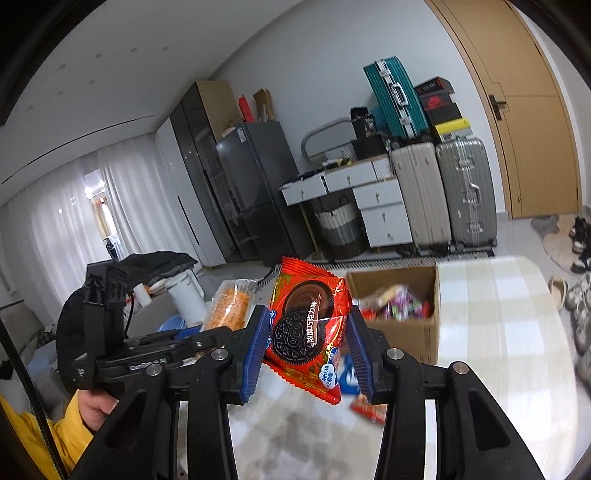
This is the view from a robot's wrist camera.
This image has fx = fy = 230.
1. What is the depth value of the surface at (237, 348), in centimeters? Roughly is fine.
8 cm
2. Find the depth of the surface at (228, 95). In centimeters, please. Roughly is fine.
216 cm
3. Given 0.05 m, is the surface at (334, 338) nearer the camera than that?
Nope
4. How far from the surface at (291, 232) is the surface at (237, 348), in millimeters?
2089 mm
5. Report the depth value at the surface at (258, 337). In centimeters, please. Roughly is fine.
9 cm
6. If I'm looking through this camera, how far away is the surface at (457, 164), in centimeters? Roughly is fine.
110 cm
